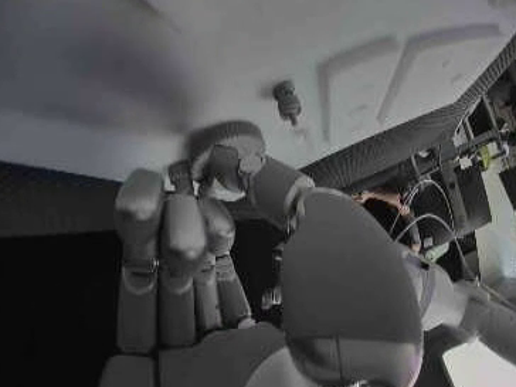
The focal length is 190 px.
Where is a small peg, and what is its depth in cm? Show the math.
Pixel: (288, 98)
Opposite edges: (280, 83), (296, 125)
Size in the image = √((296 − 280)² + (125 − 83)²) = 45 px
Real size ≈ 2.3 cm
Depth = focal length × real size ÷ size in the image = 190 × 2.3 ÷ 45 = 9.7 cm
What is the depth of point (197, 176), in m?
0.142
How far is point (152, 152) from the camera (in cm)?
12.0
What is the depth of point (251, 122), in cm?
13.1
